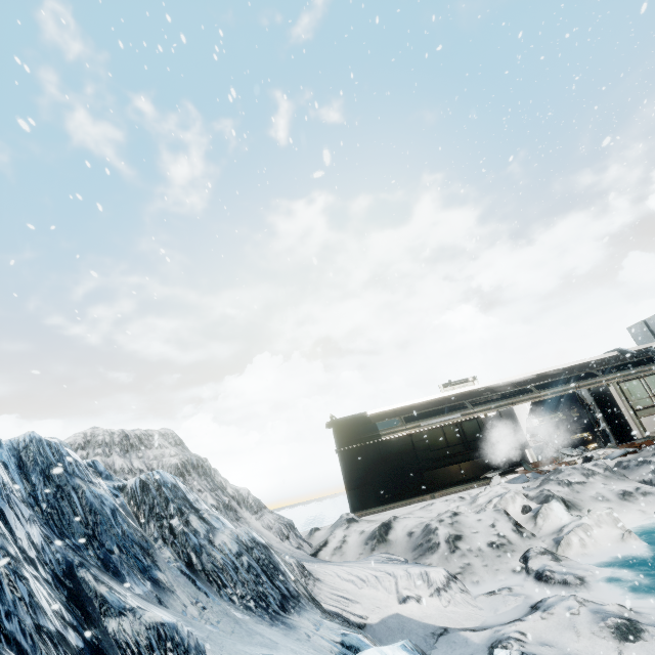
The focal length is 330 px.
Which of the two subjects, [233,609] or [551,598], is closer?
[233,609]

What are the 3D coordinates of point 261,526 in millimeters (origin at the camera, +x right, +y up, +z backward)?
(-2069, -6240, -10266)

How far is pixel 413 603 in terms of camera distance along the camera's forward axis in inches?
258

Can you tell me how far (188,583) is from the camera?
4.74 meters

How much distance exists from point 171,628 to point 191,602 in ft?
3.09

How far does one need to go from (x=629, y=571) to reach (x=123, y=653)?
9.27 meters

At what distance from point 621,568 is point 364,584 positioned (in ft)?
18.1

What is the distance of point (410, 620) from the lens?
20.1ft

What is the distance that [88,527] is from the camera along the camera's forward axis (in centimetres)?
499

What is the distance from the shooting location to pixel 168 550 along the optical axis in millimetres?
5391

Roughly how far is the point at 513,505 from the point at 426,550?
345 centimetres

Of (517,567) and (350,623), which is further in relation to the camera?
(517,567)

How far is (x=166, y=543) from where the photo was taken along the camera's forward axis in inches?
217

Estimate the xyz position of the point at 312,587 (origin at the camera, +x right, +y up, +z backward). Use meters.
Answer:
(-0.31, -5.37, -6.75)

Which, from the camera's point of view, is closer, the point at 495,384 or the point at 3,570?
the point at 3,570

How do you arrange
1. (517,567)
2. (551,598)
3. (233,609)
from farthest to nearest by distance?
(517,567) → (551,598) → (233,609)

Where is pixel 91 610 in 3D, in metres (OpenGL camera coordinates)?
(-2.65, -3.18, -3.68)

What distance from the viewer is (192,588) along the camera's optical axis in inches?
184

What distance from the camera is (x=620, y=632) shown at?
15.3 ft

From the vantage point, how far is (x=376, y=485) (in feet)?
49.8

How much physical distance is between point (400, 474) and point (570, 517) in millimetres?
7252

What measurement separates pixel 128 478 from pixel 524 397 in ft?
57.5

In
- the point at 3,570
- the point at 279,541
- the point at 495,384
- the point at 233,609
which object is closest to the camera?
the point at 3,570
